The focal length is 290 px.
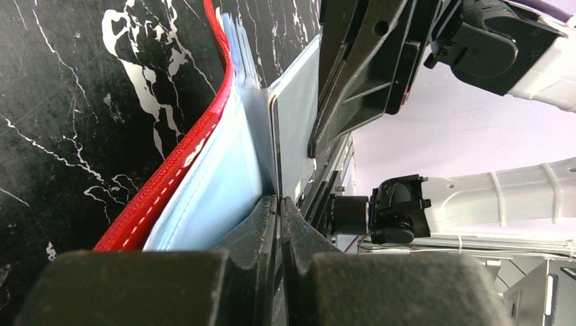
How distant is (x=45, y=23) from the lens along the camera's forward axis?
0.103 meters

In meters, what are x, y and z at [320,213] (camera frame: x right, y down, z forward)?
(0.056, 0.071, 0.435)

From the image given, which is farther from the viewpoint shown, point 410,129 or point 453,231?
point 410,129

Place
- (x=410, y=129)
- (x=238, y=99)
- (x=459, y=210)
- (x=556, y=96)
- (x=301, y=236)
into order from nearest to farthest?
(x=301, y=236) → (x=238, y=99) → (x=556, y=96) → (x=459, y=210) → (x=410, y=129)

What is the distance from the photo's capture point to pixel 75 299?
30 millimetres

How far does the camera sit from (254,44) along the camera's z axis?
10.08 inches

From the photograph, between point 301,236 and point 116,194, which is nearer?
point 301,236

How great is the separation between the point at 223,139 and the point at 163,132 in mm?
62

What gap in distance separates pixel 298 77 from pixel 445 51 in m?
0.179

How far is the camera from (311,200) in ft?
1.346

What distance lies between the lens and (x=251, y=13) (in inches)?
9.93

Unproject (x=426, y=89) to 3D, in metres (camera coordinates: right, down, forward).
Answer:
(0.296, -0.157, 0.600)

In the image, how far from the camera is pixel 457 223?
376 mm

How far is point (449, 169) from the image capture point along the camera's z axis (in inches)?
25.90

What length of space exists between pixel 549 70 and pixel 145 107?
0.302m

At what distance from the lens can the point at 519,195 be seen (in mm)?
341

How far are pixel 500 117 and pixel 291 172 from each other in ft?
2.027

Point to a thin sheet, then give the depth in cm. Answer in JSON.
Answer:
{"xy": [272, 149], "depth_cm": 12.1}
